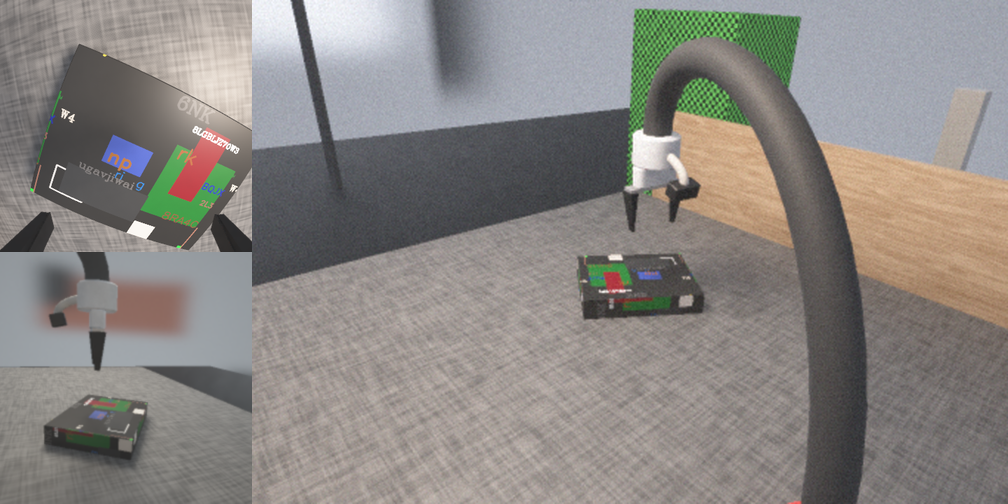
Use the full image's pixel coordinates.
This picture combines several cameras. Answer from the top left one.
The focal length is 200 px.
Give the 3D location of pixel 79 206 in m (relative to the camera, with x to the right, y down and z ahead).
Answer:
(-0.051, 0.087, 0.204)

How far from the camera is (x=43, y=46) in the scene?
0.200 metres

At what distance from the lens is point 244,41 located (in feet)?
0.606

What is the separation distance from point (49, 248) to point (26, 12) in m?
0.343

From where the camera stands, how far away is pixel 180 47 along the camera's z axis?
0.632ft

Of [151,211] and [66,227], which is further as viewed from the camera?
[66,227]

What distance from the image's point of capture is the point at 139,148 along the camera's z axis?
0.600 feet

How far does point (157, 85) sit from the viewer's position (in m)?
0.167

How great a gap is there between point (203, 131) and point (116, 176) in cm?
9.2

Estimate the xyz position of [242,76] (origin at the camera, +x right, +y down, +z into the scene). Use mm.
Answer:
(128, -55, 195)

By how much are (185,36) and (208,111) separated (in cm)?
8.2

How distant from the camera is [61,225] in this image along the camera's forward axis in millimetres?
262

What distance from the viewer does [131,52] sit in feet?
0.648

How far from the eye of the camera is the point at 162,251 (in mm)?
264

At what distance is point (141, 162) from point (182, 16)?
15.3 centimetres
